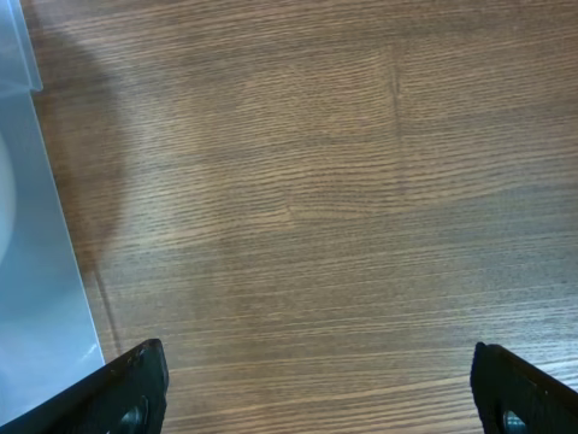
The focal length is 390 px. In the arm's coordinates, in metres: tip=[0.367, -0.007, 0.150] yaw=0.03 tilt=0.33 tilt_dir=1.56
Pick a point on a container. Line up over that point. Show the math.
Container: at (23, 344)
Going straight down, the gripper lands at: (327, 246)
Offset right in the picture ~ -0.208 m
Offset up in the picture ~ -0.070 m
Picture right, in the arm's axes = (cos(yaw), sin(yaw)) = (cos(0.03), sin(0.03)) = (1.000, 0.030)
Picture up, in the arm's axes = (-sin(yaw), cos(yaw)) = (-0.030, 1.000)
Move = offset right * picture right + offset up * picture up = -0.208 * (1.000, 0.030) + (-0.070) * (-0.030, 1.000) = (-0.206, -0.076) m
Target = tip + move = (0.367, -0.007) + (-0.206, -0.076) = (0.161, -0.083) m
Distance to move = sqrt((-0.206)**2 + (-0.076)**2) = 0.220 m
Lined up before moving (within 0.02 m)? 0.220 >= 0.02, so no
